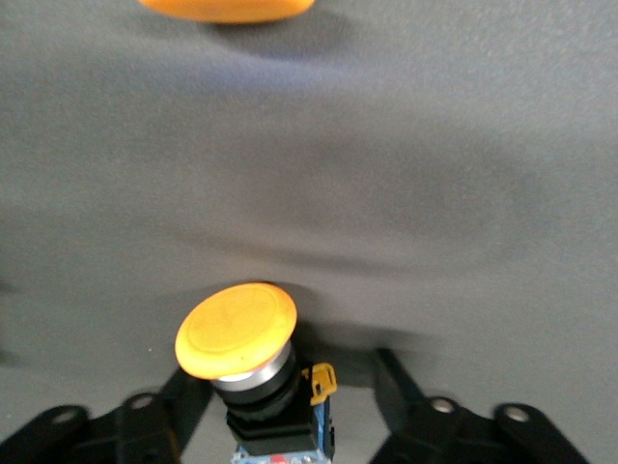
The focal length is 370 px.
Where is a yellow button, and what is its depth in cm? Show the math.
Location: (241, 326)
Endpoints: (176, 345), (296, 315)
Size in pixels = √((296 - 176)² + (345 - 315)²) = 124 px
Real size ≈ 4.0 cm
Distance = focal length · real size / size in pixels = 370 · 4.0 / 124 = 11.9 cm
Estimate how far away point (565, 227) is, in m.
0.123
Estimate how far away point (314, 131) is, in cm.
11.3
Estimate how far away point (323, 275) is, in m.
0.136
